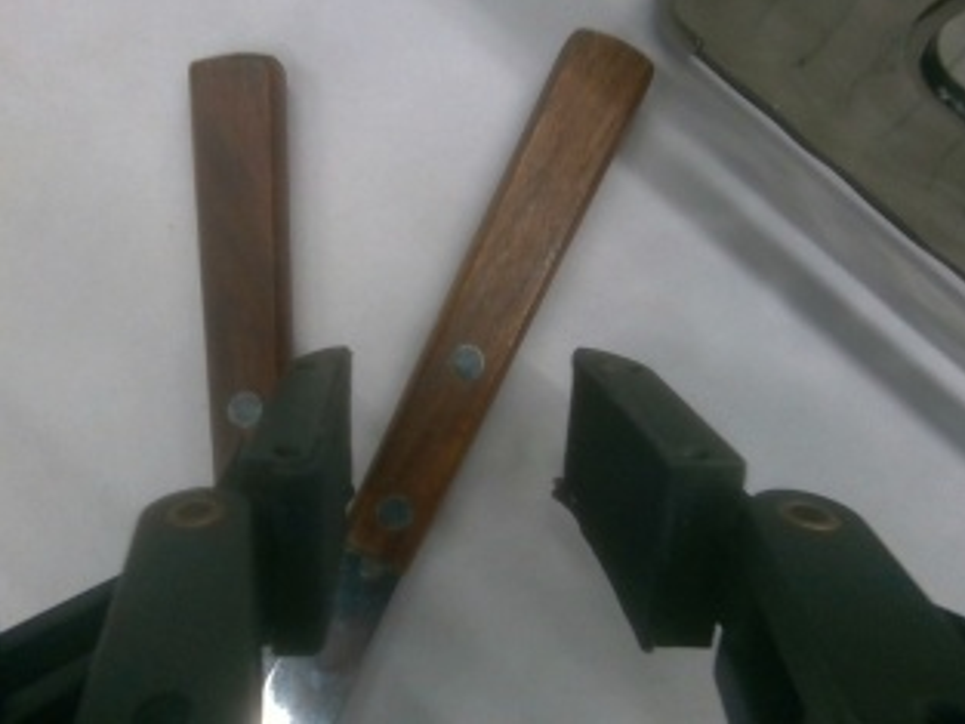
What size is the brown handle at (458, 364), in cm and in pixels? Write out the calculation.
Real size: about 9.7 cm
Opposite edges: (365, 556), (617, 41)
Size in pixels = sqrt((617 - 365)^2 + (556 - 41)^2) = 573 px
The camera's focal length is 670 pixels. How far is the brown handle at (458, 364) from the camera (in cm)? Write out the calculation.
Distance from the camera = focal length * real size / size in pixels = 670 * 9.7 / 573 = 11.3 cm
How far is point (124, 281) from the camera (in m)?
0.125
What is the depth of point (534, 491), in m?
0.123
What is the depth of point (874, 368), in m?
0.121
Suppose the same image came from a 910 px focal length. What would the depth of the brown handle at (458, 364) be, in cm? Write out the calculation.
Distance from the camera = focal length * real size / size in pixels = 910 * 9.7 / 573 = 15.4 cm
